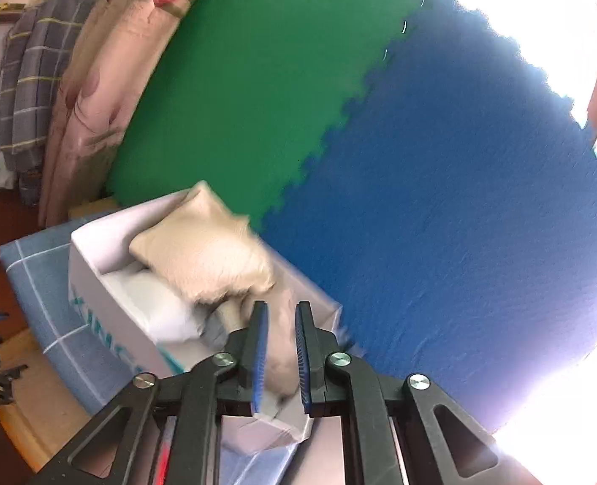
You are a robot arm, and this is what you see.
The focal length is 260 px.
Operator: Am I right that the white box located at 107,293 is closer to the camera than the spot at 446,274, or not? Return a boolean.
Robot: true
Operator: Am I right that the spot at 262,56 is closer to the camera than the spot at 198,284, or not? Return a boolean.
Robot: false
Operator: How far away does the spot at 246,72 sit from the point where this was shot in cm?
Robot: The depth is 50.0 centimetres.
Operator: Find the distance between the spot at 437,312 and the camera. (in cm)
Robot: 50.3 centimetres, roughly.
Operator: please estimate depth for the spot at 285,133
(in cm)
Robot: Somewhere near 52.2 centimetres.
Operator: what depth is the spot at 374,303 at
(in cm)
Robot: Its depth is about 55.0 centimetres.
